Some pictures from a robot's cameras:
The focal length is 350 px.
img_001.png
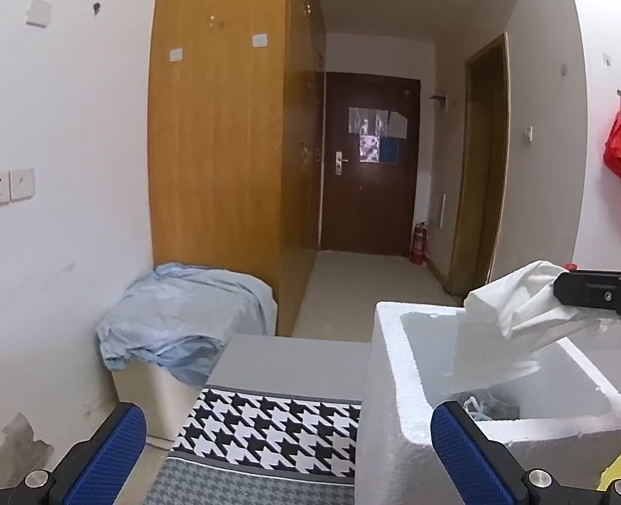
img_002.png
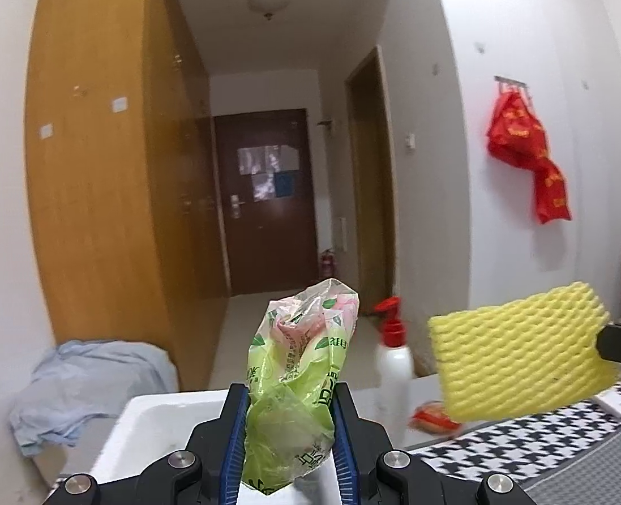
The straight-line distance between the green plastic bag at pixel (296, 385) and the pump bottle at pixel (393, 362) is 285 mm.
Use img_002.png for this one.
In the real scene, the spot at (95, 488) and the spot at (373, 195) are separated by 2875 mm, point to point.
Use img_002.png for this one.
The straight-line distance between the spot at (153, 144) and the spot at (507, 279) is 1651 mm.
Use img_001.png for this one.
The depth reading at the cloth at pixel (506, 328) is 165 mm.
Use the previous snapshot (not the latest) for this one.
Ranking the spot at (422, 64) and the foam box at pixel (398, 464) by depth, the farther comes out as the spot at (422, 64).
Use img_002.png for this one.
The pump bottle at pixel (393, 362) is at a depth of 359 mm.
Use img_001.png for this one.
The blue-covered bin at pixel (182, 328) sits 1048 mm from the camera.
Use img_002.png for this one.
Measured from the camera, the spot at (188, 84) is 2212 mm away.
